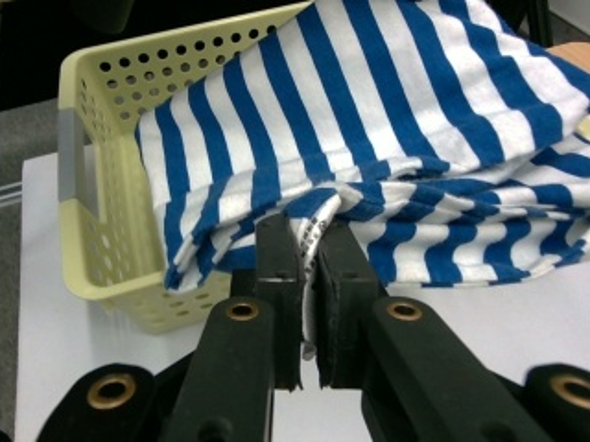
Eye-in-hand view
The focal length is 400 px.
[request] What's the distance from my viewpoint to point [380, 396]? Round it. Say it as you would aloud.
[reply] three inches
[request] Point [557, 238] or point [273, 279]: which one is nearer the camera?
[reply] point [273, 279]
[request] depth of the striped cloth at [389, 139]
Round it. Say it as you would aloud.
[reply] five inches
